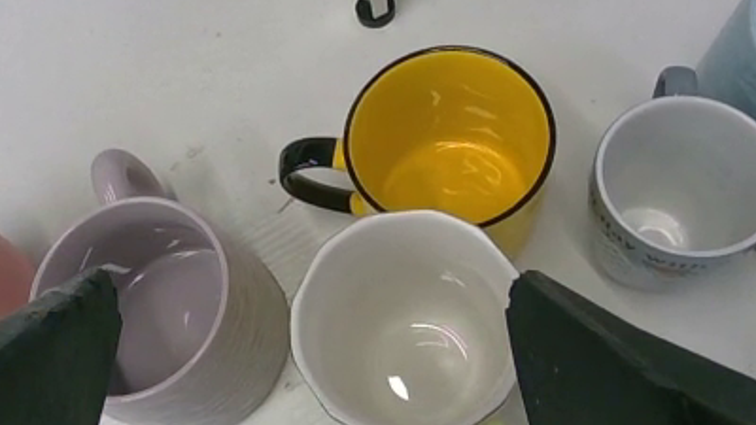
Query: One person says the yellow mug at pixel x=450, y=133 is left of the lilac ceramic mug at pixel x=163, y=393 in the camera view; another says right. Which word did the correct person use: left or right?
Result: right
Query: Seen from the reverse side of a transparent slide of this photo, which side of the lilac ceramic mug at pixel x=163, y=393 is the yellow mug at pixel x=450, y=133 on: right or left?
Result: left
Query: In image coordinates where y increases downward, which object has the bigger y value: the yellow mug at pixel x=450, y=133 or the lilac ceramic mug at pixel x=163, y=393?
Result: the lilac ceramic mug
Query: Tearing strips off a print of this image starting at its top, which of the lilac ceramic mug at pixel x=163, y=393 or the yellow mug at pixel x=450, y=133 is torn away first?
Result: the yellow mug
